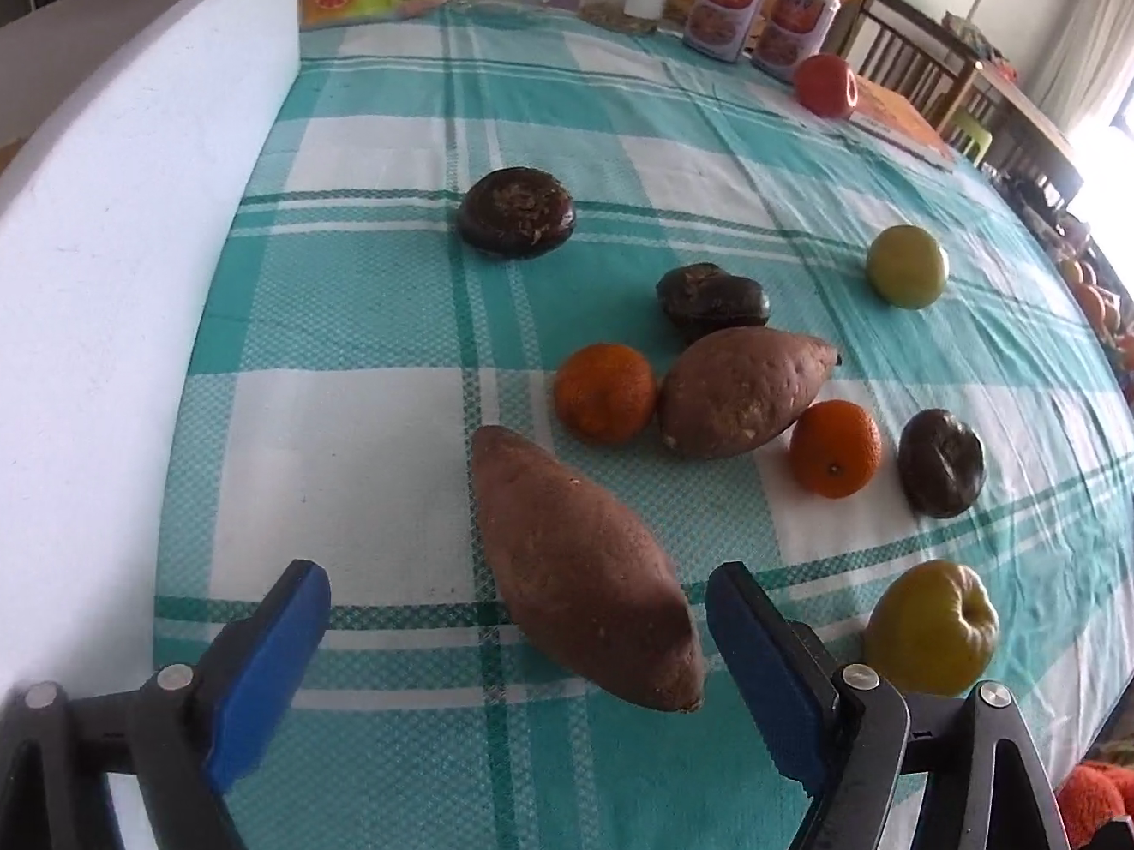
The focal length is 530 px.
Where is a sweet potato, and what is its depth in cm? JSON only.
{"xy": [588, 583], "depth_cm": 11.0}
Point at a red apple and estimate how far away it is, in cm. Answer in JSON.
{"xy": [825, 81], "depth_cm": 35.1}
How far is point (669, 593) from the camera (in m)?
0.113
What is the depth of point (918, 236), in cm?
21.5
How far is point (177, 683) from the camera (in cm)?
6.3
